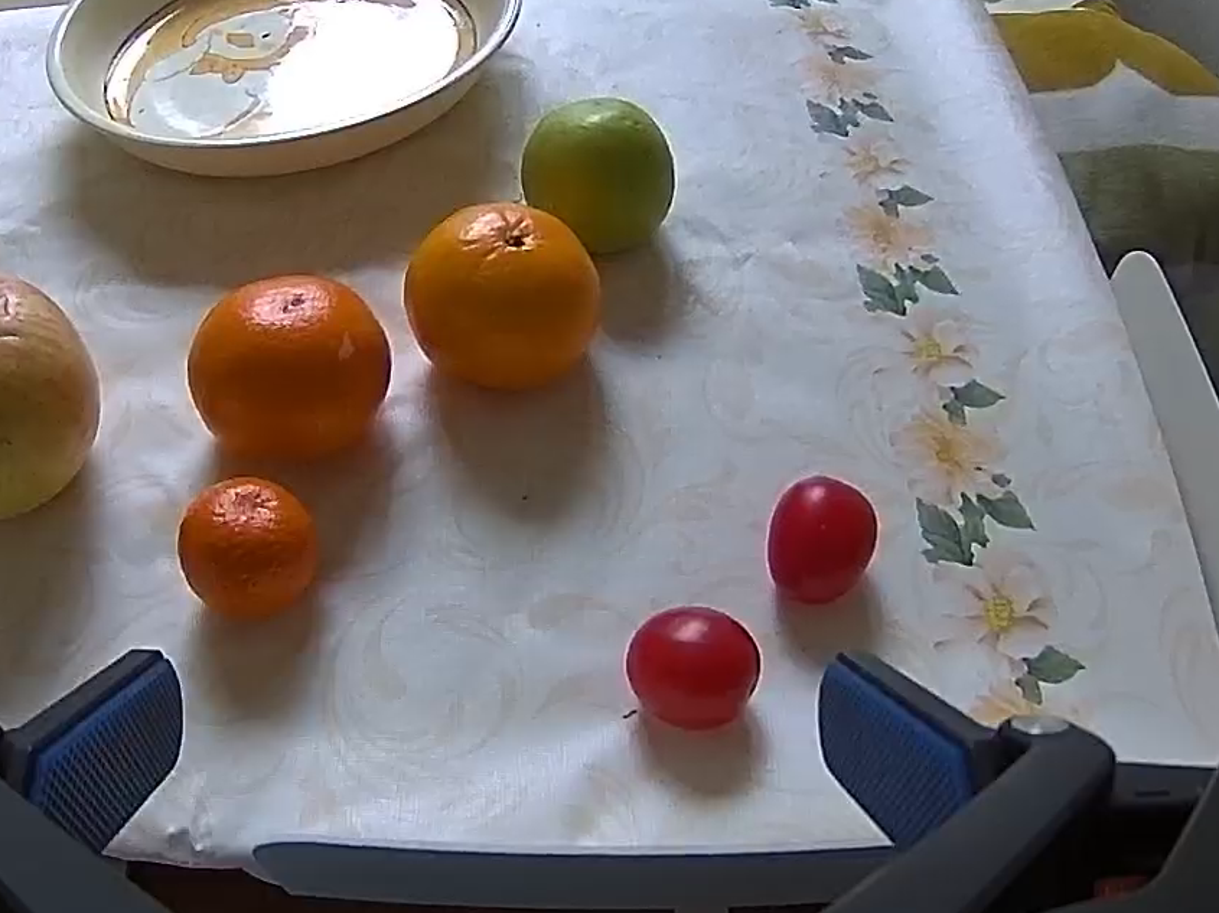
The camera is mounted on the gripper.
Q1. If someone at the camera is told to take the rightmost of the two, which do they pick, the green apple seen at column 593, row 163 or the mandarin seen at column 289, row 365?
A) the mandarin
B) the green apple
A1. B)

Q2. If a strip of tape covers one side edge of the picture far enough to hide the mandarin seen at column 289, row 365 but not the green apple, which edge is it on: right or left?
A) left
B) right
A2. A)

